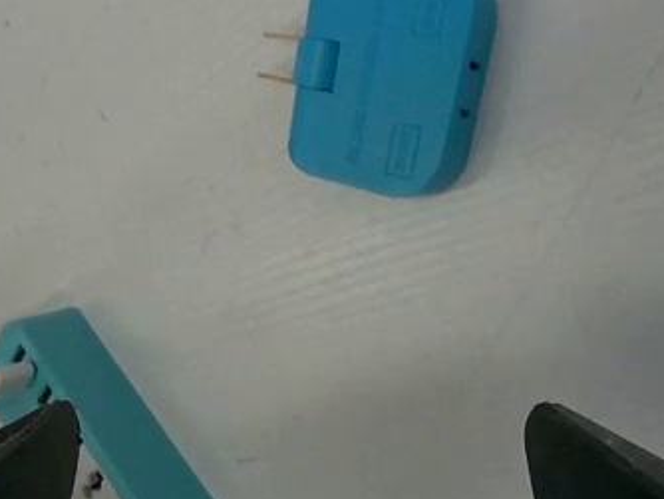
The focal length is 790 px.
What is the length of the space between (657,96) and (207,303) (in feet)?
0.547

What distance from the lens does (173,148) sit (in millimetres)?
293

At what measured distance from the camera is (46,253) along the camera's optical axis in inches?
13.57

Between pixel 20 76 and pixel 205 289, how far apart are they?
0.444 ft

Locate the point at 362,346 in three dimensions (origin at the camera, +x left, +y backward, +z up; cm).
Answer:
(-1.0, -25.3, -3.2)

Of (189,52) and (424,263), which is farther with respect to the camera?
(189,52)

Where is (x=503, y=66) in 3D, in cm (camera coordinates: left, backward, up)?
(-4.6, -21.9, 4.9)

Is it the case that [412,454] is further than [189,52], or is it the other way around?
[189,52]

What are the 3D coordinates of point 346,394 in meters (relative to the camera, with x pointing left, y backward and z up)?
(-0.005, -0.258, -0.049)

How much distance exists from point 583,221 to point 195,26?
152mm

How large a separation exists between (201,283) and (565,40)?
0.152m

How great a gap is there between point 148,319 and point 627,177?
0.188m

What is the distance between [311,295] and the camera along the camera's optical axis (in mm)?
263

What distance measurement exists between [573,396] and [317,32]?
0.127 meters

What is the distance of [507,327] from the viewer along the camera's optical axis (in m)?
0.224

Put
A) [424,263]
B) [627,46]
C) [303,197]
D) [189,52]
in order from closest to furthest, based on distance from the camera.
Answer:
[627,46] → [424,263] → [303,197] → [189,52]

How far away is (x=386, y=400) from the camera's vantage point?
0.818 feet

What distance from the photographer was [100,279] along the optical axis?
12.80 inches

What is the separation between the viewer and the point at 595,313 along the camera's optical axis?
0.688 ft

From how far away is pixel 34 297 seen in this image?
35.3 cm

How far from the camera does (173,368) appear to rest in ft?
0.997

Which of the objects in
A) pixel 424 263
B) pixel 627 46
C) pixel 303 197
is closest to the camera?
pixel 627 46

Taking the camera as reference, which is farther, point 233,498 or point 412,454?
point 233,498
